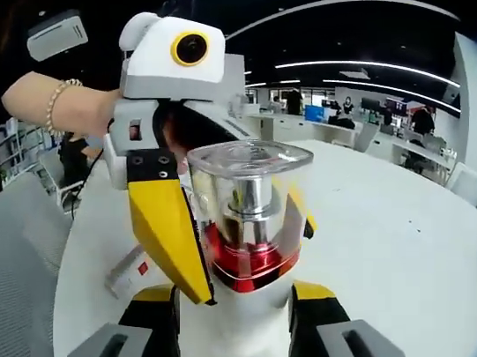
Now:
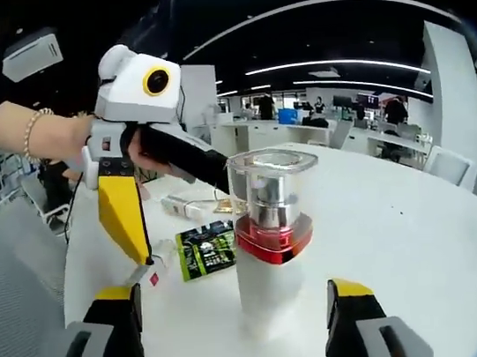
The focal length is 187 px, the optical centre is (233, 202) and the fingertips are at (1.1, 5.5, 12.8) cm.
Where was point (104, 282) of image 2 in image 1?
[103, 265]
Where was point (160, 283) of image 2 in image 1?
[150, 273]
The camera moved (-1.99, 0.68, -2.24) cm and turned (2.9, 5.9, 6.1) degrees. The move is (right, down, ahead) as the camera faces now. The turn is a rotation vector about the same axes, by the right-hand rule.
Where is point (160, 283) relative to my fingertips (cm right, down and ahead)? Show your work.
Same point in image 1: (150, 273)
Lens distortion: large, but it has little effect on this depth
With the camera's turn undone = (150, 273) rotated by (-2.9, -5.9, -6.1) degrees = (133, 298)
Parallax in x = 133 − 160 = -27 px
Pixels from centre = 133 − 233 = -100 px
Depth = (focal length × move right − pixels from centre × move ahead) ÷ parallax = (187 × (-1.99) − (-100) × (-2.24)) ÷ (-27) = (-372.13 − 224) ÷ (-27) = -596.13 ÷ (-27) = 22.1 cm
Right of the camera ≈ -9.8 cm
Down from the camera ≈ 10.9 cm
From the fingertips = (right, down, depth) − fingertips = (-9.8, 10.9, 22.1) − (1.1, 5.5, 12.8) = (-10.9, 5.4, 9.3) cm
Between the fingers? no
